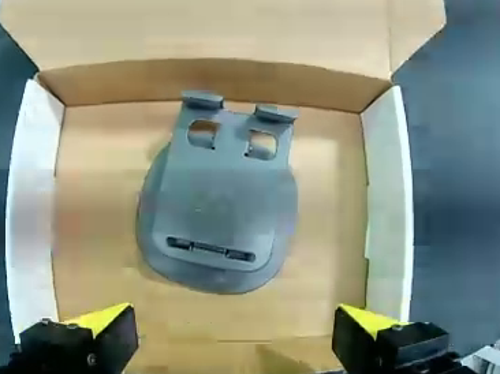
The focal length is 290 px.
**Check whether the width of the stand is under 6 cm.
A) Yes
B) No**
B) No

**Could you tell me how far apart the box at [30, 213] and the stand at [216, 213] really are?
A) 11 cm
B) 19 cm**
A) 11 cm

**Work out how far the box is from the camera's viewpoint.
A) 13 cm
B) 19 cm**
A) 13 cm

